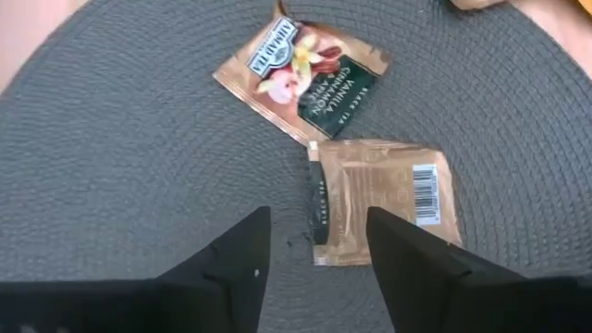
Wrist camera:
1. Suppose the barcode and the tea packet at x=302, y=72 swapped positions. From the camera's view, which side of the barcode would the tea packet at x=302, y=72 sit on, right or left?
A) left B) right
B
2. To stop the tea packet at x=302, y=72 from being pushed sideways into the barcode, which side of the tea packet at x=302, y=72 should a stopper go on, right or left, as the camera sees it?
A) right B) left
A
